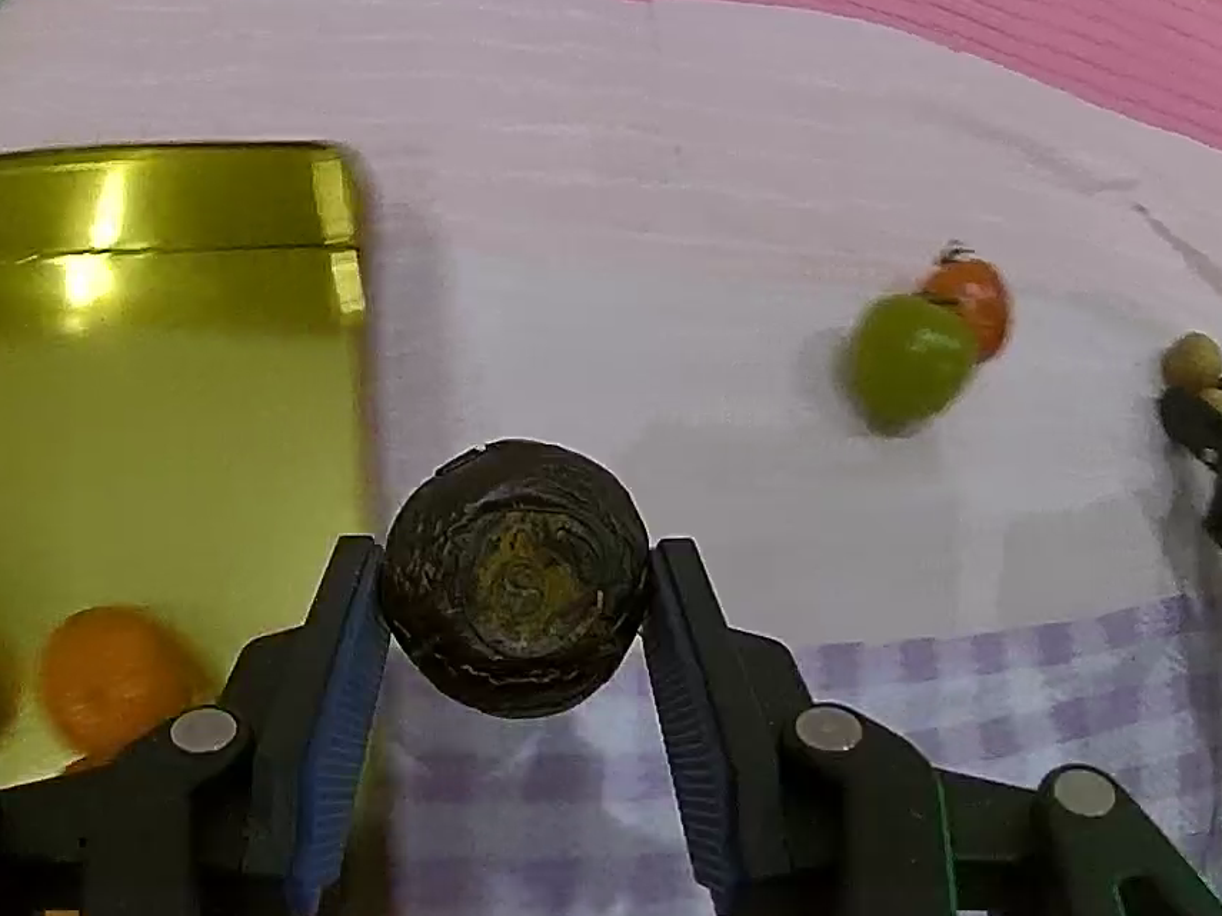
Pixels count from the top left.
distance the dark round fruit at (519, 556) to the gold metal rectangular tray at (26, 389):
176 mm
the dark round fruit at (519, 556) grip opening:
34 mm
depth at the dark round fruit at (519, 556):
111 mm
